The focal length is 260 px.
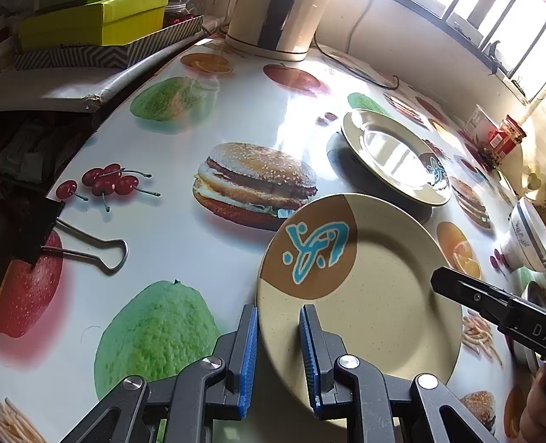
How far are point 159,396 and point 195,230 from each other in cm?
11.1

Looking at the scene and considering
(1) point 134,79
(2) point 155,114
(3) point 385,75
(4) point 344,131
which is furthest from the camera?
(3) point 385,75

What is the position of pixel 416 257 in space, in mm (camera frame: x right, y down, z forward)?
(104, 24, 165)

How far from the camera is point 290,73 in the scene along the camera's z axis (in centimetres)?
33.2

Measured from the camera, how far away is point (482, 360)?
0.157 m

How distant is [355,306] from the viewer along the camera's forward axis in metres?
0.141

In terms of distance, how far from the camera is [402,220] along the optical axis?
0.558 ft

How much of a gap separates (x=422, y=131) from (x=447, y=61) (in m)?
0.383

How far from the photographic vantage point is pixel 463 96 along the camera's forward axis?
0.537 meters

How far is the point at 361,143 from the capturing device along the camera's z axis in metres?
0.248

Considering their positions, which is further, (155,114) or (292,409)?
(155,114)

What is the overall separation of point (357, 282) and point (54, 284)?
189mm

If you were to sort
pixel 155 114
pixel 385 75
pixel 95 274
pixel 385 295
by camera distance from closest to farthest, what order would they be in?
pixel 95 274 → pixel 385 295 → pixel 155 114 → pixel 385 75

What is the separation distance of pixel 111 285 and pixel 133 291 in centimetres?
1.5

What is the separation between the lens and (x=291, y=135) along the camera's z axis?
0.240 metres

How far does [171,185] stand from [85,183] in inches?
2.78

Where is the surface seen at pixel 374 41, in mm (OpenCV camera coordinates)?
(252, -468, 508)

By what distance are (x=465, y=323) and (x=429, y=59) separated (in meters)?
0.666

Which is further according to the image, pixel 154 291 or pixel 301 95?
pixel 301 95

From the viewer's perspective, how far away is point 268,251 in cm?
13.2

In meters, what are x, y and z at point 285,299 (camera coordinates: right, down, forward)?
(0.006, 0.039, 0.126)

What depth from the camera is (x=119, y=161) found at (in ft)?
0.570

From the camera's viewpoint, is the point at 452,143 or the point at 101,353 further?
the point at 452,143
